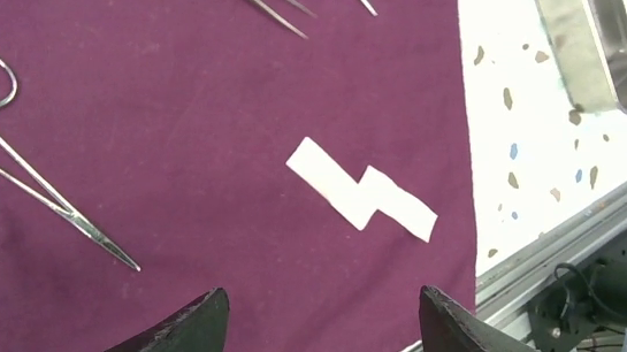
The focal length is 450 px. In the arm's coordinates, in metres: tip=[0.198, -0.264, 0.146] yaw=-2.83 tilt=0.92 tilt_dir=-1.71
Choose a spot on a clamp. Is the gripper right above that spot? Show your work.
Clamp: at (94, 239)
Spot straight below the gripper: (220, 252)
Error right in the image ≈ -0.065 m
Error up in the image ≈ 0.009 m
Image right, in the arm's axes = (cos(yaw), sin(yaw)) = (cos(-2.83), sin(-2.83)) = (-0.952, -0.307)
Image up, in the arm's axes = (-sin(yaw), cos(yaw)) = (0.307, -0.952)
Move = error right · image right + error up · image up = -0.065 · (-0.952, -0.307) + 0.009 · (0.307, -0.952) = (0.065, 0.011) m
Target = tip + move = (0.198, -0.264) + (0.065, 0.011) = (0.263, -0.253) m
Distance to move = √(0.065² + 0.011²) = 0.066 m
Lined up (within 0.02 m)? 0.066 ≥ 0.02, so no
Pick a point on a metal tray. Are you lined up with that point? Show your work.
Metal tray: at (560, 27)
Spot straight below the gripper: (220, 252)
Error right in the image ≈ 0.303 m
Error up in the image ≈ 0.188 m
Image right, in the arm's axes = (cos(yaw), sin(yaw)) = (cos(-2.83), sin(-2.83)) = (-0.952, -0.307)
Image up, in the arm's axes = (-sin(yaw), cos(yaw)) = (0.307, -0.952)
Move = error right · image right + error up · image up = 0.303 · (-0.952, -0.307) + 0.188 · (0.307, -0.952) = (-0.231, -0.272) m
Target = tip + move = (0.198, -0.264) + (-0.231, -0.272) = (-0.033, -0.536) m
Distance to move = √((-0.231)² + (-0.272)²) = 0.357 m
Lined up (within 0.02 m)? 0.357 ≥ 0.02, so no
